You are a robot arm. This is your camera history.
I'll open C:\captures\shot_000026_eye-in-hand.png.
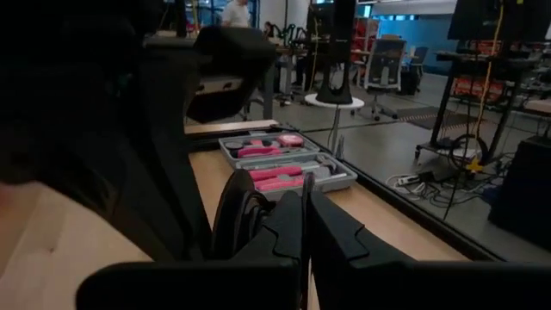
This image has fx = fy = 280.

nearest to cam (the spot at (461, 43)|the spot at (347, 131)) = The spot at (461, 43)
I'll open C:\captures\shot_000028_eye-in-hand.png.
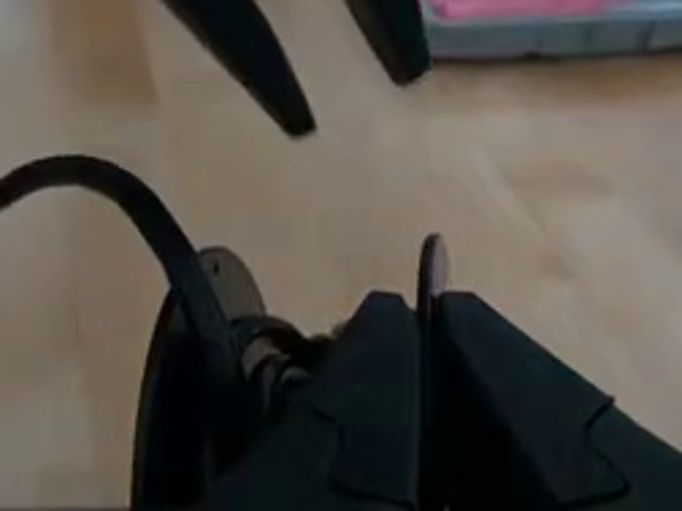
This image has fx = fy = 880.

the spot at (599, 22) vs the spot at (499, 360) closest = The spot at (499, 360)
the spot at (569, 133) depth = 0.39 m
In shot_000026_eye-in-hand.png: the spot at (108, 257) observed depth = 0.32 m
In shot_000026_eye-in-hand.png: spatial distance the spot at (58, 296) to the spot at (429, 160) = 2.88 m
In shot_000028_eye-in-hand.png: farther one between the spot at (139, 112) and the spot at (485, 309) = The spot at (139, 112)
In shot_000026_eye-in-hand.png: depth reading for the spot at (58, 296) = 0.28 m
